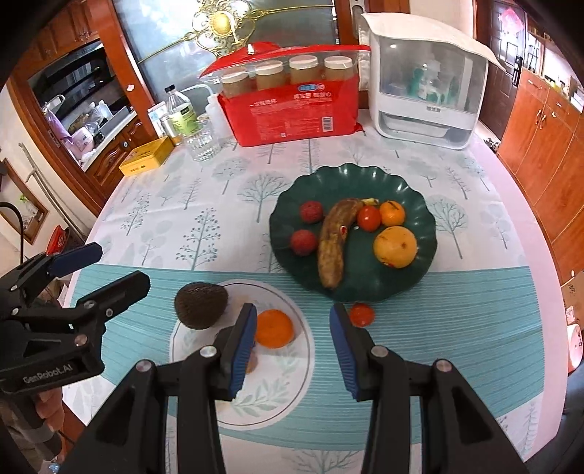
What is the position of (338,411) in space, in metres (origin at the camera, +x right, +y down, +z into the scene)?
(0.052, 0.182, 0.201)

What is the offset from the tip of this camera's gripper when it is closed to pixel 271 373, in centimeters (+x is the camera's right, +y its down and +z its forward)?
(-2.7, 10.9, 10.6)

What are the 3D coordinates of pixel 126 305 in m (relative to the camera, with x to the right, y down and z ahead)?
(-0.097, 0.032, 0.101)

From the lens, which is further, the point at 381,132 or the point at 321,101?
the point at 381,132

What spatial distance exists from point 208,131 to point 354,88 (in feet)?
1.168

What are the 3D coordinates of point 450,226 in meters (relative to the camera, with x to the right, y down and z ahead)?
(0.255, -0.038, 0.293)

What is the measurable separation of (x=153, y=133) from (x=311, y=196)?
0.649 meters

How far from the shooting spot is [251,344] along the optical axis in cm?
9.9

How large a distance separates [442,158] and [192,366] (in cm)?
53.5

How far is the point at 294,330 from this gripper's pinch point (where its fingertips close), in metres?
0.143

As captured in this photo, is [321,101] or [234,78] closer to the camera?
[234,78]

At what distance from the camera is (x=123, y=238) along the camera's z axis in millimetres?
401

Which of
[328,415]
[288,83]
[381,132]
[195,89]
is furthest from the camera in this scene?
[195,89]

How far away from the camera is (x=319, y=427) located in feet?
0.633

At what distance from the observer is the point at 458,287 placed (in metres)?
0.245

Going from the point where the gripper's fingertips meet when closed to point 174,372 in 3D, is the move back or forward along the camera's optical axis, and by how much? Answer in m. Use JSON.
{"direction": "back", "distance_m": 0.062}

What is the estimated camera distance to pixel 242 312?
10.9 centimetres

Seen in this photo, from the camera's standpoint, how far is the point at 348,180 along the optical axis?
354 mm

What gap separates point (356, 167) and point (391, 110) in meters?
0.167

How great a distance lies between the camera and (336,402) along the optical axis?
20.6cm

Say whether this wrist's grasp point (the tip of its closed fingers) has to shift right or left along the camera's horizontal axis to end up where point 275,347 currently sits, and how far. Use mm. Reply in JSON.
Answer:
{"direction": "left", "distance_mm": 21}

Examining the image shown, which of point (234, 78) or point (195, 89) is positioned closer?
point (234, 78)

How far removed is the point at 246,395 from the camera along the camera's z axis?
224 millimetres

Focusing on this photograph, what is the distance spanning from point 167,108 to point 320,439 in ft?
2.540

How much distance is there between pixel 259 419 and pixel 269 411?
0.017 metres

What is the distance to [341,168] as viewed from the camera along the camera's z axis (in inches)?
14.09

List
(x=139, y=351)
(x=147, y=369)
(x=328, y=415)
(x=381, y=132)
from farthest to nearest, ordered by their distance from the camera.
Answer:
1. (x=381, y=132)
2. (x=139, y=351)
3. (x=328, y=415)
4. (x=147, y=369)
